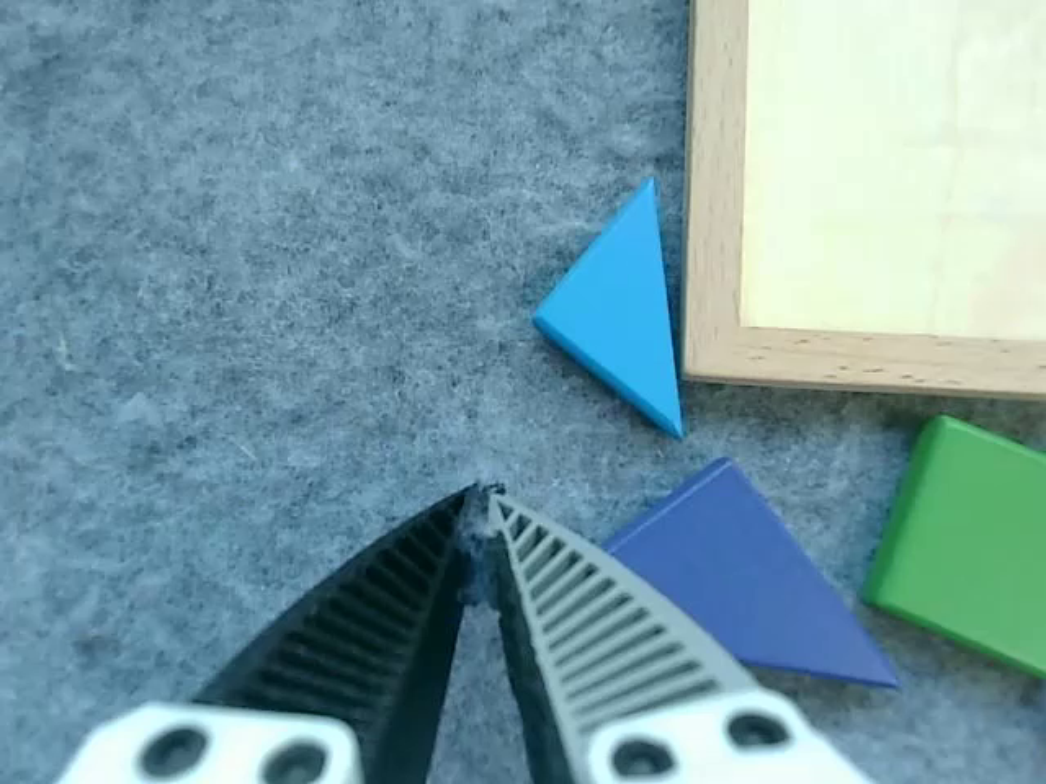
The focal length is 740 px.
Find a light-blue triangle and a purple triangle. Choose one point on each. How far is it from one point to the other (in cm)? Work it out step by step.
Light-blue triangle: at (605, 314), depth ≈ 12.7 cm
Purple triangle: at (713, 547), depth ≈ 12.0 cm
Difference across the image ≈ 4.2 cm
Depth difference = 12.7 - 12.0 = 0.7 cm
Total distance = √(difference across the image² + depth difference²) = √(4.2² + 0.7²) = 4.3 cm
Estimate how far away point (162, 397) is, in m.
0.140
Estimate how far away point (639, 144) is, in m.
0.140
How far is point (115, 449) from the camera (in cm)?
13.9
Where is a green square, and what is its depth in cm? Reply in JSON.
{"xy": [960, 562], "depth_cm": 11.9}
